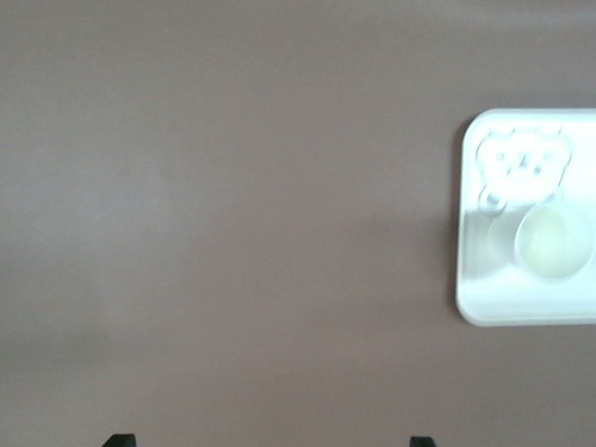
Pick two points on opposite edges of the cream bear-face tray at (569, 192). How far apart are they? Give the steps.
Actual span: about 22.6 cm
Opposite edges: (567, 111), (567, 323)
Apparent span = 323 - 111 = 212 px
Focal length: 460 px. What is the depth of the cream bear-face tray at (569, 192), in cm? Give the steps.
Depth = focal length * actual span / apparent span = 460 * 22.6 / 212 = 49.0 cm
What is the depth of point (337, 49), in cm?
45.9
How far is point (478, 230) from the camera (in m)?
0.488
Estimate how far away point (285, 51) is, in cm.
45.7
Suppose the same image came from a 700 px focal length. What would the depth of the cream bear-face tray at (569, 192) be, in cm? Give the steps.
Depth = focal length * actual span / apparent span = 700 * 22.6 / 212 = 74.6 cm
